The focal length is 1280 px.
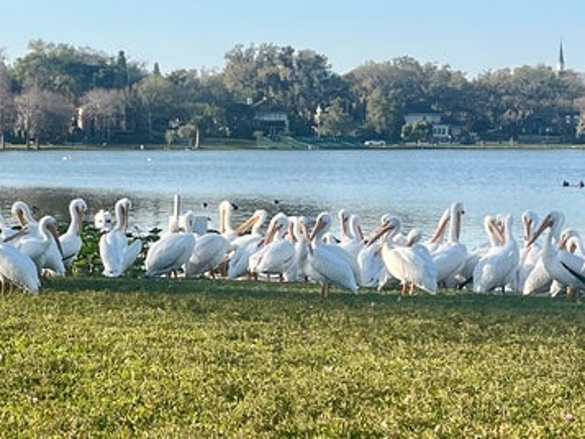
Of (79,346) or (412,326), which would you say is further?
(412,326)

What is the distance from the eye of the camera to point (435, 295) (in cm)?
1449

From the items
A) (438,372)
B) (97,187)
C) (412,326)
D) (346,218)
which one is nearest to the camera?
(438,372)

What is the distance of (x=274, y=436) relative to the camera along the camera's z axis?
6986 millimetres

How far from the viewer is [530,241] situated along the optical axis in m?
16.5

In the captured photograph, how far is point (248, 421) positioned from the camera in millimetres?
7255

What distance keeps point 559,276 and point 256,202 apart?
29.6 metres

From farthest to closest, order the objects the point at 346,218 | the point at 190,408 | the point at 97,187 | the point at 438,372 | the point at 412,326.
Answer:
the point at 97,187 → the point at 346,218 → the point at 412,326 → the point at 438,372 → the point at 190,408

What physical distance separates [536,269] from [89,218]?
2019 centimetres

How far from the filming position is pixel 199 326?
35.4 feet

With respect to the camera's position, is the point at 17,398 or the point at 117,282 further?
the point at 117,282

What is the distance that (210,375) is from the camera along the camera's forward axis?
334 inches

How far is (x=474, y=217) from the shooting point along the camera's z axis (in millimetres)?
36955

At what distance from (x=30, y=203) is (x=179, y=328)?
30.2 meters

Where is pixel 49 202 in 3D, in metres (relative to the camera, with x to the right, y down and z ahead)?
(-7.87, -0.56, 41.01)

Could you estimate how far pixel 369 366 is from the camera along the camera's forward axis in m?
9.09

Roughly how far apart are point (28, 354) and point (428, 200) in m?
37.3

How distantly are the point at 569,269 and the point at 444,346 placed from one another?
4.34 m

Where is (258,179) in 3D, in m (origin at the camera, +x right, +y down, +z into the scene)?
(-1.67, -1.95, 62.02)

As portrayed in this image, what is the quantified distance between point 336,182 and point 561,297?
44.2 meters

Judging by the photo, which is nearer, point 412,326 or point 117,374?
point 117,374

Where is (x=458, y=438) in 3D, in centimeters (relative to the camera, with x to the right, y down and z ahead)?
(90, 119, 704)

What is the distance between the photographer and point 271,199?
150ft
